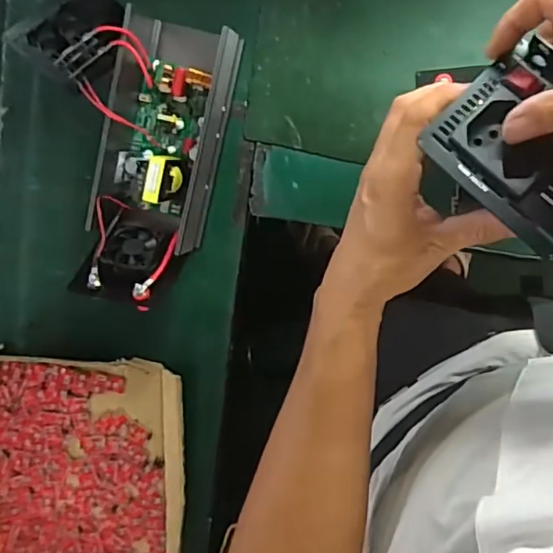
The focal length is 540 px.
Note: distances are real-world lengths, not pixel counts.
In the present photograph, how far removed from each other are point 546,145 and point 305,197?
0.31 metres

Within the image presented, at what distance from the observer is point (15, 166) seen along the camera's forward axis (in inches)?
24.73

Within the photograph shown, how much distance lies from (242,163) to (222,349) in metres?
0.21

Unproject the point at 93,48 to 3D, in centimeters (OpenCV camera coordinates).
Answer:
(-16.8, -21.6, 50.4)

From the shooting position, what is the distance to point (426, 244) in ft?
1.02

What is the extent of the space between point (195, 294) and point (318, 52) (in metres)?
0.29

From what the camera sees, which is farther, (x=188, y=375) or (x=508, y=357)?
(x=188, y=375)

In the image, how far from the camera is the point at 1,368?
0.67 meters

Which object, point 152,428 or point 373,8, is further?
point 152,428

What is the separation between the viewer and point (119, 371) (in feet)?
2.05

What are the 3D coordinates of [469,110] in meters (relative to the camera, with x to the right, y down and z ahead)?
(0.108, -0.093, 0.281)

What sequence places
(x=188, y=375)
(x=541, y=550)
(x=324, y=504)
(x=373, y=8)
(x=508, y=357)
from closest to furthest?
(x=541, y=550) → (x=324, y=504) → (x=508, y=357) → (x=373, y=8) → (x=188, y=375)

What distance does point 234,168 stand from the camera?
1.870 ft

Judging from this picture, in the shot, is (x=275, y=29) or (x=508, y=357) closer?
(x=508, y=357)

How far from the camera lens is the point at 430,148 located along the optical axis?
0.930ft

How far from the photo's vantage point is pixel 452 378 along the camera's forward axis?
0.45 metres

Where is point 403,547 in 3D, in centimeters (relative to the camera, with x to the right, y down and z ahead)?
(8.0, 16.5, 34.0)

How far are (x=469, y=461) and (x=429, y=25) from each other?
39.6 cm

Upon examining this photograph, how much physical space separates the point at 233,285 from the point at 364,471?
0.915 ft

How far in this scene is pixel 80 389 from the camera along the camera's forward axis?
65.4 cm

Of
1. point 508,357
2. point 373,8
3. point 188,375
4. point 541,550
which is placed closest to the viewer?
point 541,550

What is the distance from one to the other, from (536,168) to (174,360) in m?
0.45

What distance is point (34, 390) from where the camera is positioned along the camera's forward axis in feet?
2.19
